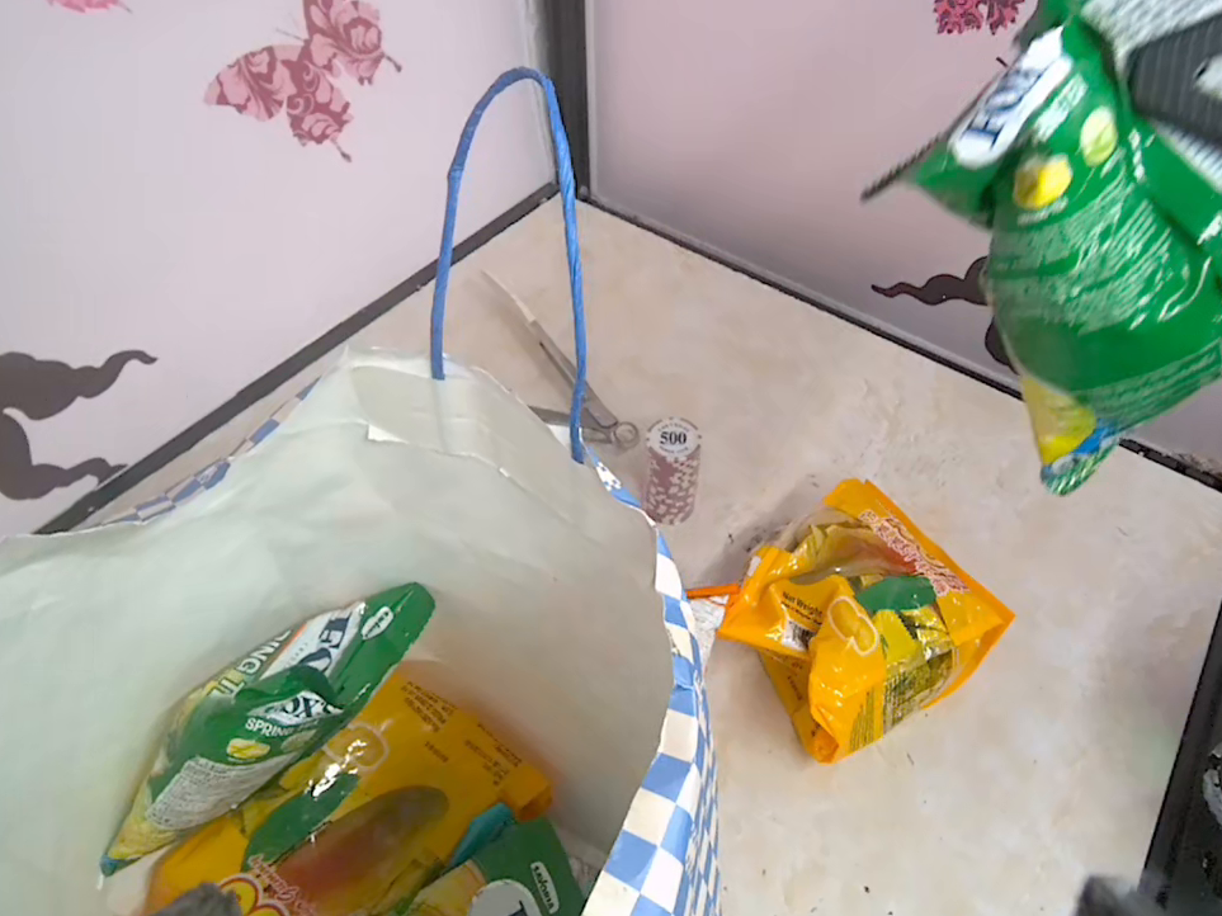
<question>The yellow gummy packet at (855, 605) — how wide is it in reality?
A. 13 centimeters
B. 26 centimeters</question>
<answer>A</answer>
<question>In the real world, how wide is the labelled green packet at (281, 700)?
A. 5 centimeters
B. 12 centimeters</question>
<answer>A</answer>
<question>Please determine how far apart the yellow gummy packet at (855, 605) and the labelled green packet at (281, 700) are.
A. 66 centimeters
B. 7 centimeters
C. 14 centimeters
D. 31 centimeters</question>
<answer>D</answer>
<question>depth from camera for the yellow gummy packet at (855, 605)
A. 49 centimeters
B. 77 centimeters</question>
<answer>A</answer>
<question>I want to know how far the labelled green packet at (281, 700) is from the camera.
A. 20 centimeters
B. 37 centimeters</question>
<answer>B</answer>
